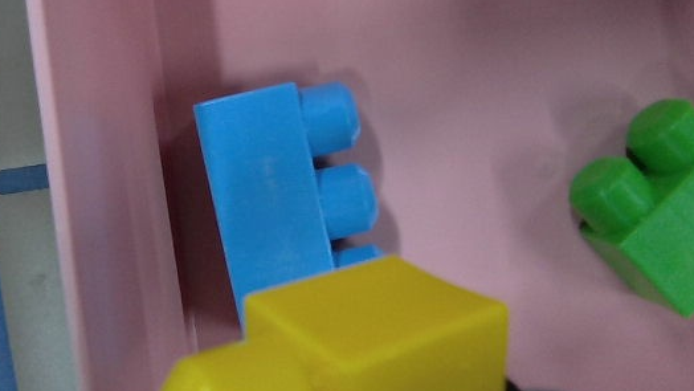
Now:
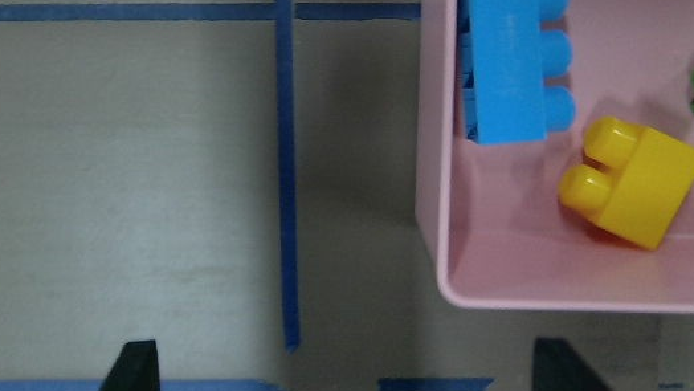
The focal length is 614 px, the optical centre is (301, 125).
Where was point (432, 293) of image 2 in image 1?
out of view
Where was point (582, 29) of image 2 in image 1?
[400, 150]
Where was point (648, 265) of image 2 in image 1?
out of view
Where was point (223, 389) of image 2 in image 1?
out of view
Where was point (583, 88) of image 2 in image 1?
[419, 233]
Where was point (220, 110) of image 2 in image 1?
out of view
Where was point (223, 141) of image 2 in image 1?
out of view
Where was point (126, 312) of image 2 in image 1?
out of view
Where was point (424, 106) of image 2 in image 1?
[172, 307]
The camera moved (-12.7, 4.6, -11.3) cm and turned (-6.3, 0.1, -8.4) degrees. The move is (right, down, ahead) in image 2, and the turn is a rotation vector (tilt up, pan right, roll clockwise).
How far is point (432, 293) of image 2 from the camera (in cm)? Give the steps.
In image 1: out of view, so can't triangulate
Depth ≈ 38.8 cm
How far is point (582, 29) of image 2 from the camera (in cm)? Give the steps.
In image 1: (400, 150)
Lens distortion: small
Corrected for the turn = (400, 150) rotated by (6.3, -0.1, 8.4) degrees = (399, 97)
Disparity in x = 399 - 582 = -183 px
Pixels from centre = 399 - 301 = 98 px
Depth = (focal length * move right - pixels from centre * move ahead) / disparity = (614 * (-12.7) - 98 * (-11.3)) / (-183) = (-7797.8 - (-1107.4)) / (-183) = -6690.4 / (-183) = 36.6 cm
